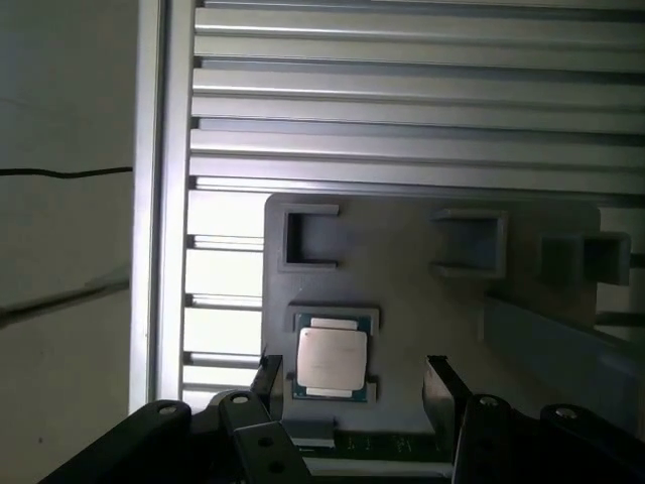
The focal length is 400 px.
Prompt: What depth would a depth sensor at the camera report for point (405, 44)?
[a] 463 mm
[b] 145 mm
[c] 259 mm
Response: [c]

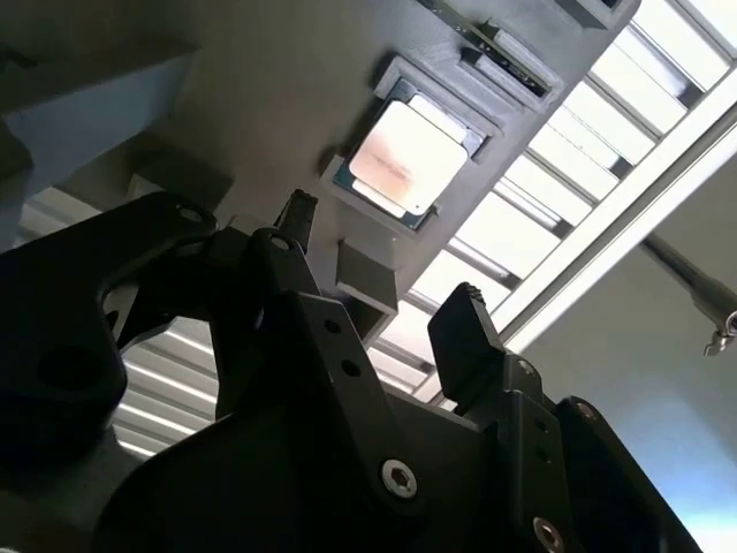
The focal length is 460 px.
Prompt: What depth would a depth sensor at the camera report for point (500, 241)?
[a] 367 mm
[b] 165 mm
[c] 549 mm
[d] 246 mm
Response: [d]

